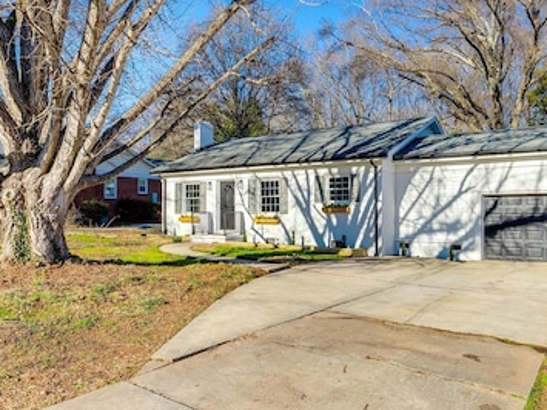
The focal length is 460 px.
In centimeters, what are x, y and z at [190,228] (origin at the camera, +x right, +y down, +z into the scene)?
(-317, 94, 1824)

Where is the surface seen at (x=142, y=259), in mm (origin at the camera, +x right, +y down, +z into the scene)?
(-3075, 1310, 11277)

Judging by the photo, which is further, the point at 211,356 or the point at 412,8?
the point at 412,8

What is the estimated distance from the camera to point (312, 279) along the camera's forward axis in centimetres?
892

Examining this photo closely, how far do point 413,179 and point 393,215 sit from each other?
1.22 metres

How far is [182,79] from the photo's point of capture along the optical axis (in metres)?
8.15

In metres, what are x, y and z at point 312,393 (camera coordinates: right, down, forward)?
(0.32, 1.52, 3.70)

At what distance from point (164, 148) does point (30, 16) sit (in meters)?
31.8

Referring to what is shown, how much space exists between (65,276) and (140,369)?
145 inches

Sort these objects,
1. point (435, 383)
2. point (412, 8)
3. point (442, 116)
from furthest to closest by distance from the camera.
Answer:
point (442, 116), point (412, 8), point (435, 383)

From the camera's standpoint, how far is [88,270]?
795 cm

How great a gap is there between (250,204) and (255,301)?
375 inches

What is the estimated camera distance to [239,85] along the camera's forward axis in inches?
1267

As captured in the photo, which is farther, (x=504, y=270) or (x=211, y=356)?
(x=504, y=270)

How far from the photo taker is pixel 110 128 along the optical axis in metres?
8.27

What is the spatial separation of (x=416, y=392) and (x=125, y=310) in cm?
388

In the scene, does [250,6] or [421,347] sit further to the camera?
[250,6]

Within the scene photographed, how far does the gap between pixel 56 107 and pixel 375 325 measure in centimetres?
580

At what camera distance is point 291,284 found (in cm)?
837

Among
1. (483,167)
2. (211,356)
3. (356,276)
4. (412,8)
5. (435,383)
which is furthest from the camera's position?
(412,8)

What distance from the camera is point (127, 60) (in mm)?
7248

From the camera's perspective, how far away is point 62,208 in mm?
8202

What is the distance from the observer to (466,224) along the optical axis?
1265 centimetres
